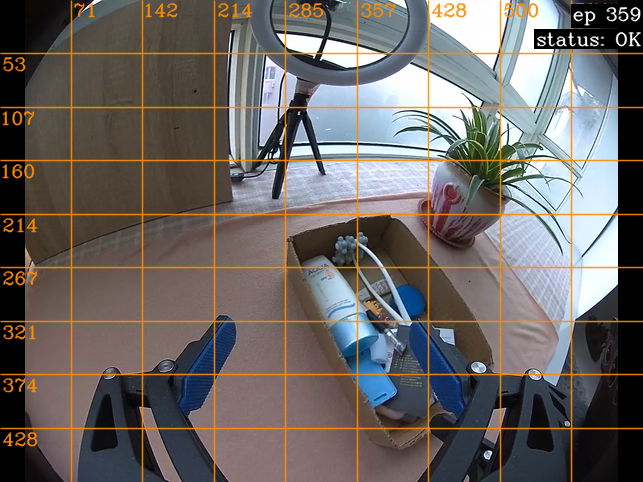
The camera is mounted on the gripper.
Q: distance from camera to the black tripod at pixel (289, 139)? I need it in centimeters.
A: 35.6 centimeters
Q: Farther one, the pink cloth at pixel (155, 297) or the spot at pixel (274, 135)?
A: the spot at pixel (274, 135)
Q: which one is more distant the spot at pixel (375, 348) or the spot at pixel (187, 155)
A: the spot at pixel (187, 155)
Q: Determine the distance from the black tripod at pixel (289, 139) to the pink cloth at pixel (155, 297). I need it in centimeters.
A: 32.4 centimeters
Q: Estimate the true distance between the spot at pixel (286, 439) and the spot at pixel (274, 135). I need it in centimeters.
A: 45.4 centimeters
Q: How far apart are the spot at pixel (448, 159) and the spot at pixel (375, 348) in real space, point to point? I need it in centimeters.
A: 32.8 centimeters
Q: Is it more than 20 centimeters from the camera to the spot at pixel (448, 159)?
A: yes
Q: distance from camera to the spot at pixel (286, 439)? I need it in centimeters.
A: 17.0 centimeters
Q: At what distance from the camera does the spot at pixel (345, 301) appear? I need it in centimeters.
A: 22.7 centimeters
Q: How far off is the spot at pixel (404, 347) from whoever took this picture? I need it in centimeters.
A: 20.9 centimeters
